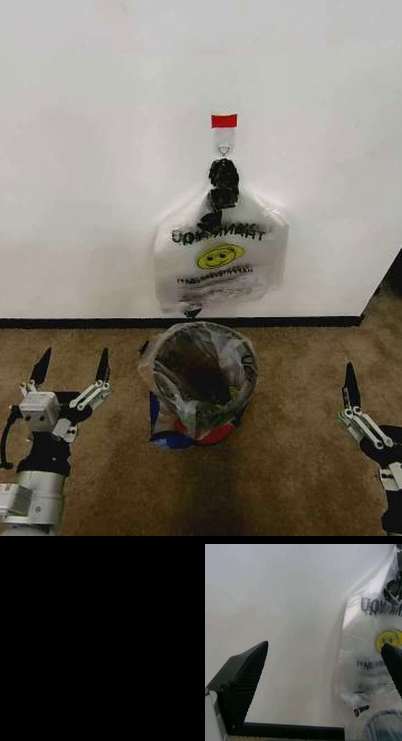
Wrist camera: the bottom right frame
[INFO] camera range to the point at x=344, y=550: 41.9 cm
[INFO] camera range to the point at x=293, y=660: 50.7 cm
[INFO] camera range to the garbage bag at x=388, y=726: 33.5 cm
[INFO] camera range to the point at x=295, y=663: 51.0 cm
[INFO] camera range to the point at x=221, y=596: 45.8 cm
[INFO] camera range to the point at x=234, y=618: 47.3 cm
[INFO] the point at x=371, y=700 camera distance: 47.2 cm
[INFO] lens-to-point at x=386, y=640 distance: 45.3 cm
